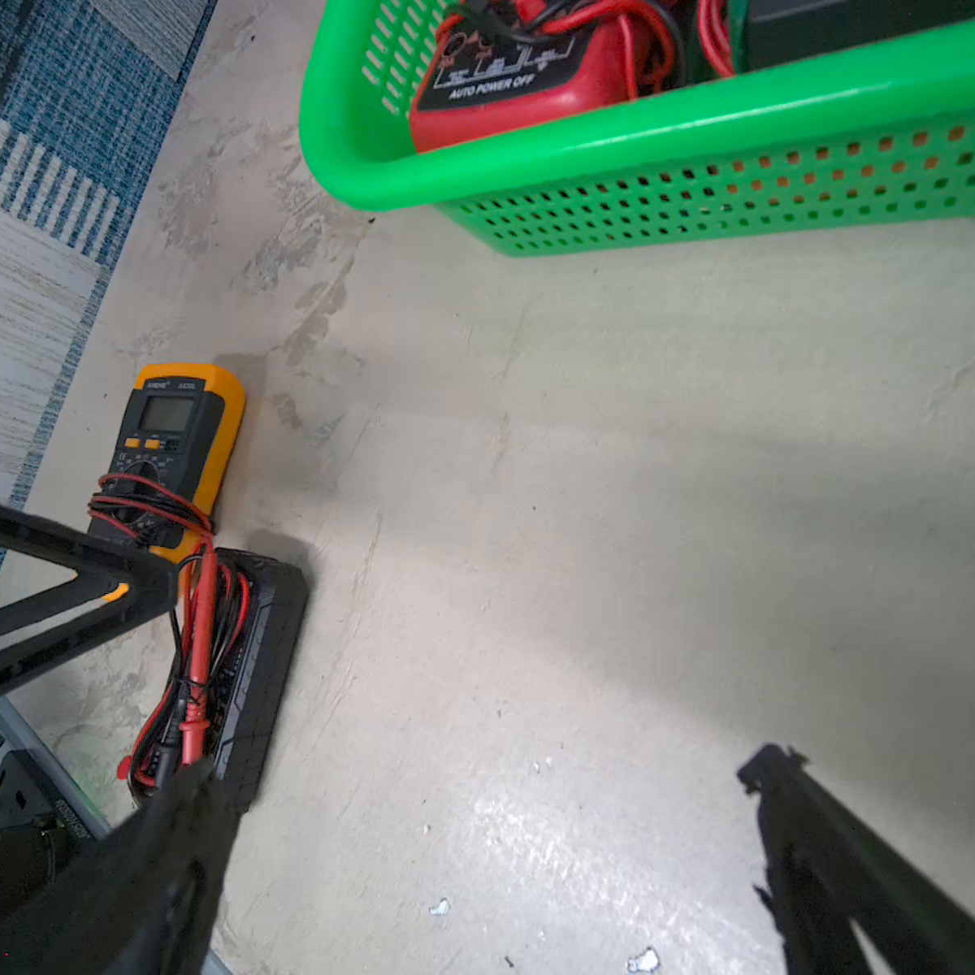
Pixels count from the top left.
To line the tool tip up with the green basket at pixel 816,92, do you move up or down in the image? Answer in a sentence. Answer: Move the hand up.
Operator check: the green basket at pixel 816,92 left or right of TCP? Tell me briefly. Answer: Hmm, right.
Does the TCP fall short of the green basket at pixel 816,92 after 2in along its heading? Answer: Yes.
How far does the hand have to reach forward to get level with the orange multimeter at pixel 179,440? Answer in a sentence. Answer: I'd say 9.7in.
Before grasping the black multimeter at pixel 258,667, does the gripper need to go left? Answer: Yes.
So is the orange multimeter at pixel 179,440 left of the fingers, or right of them? Tell me briefly. Answer: Going by the photo, left.
How far is the black multimeter at pixel 258,667 in front of your fingers, counting only the gripper's forward direction? Tell me briefly. Answer: Approx. 5.4in.
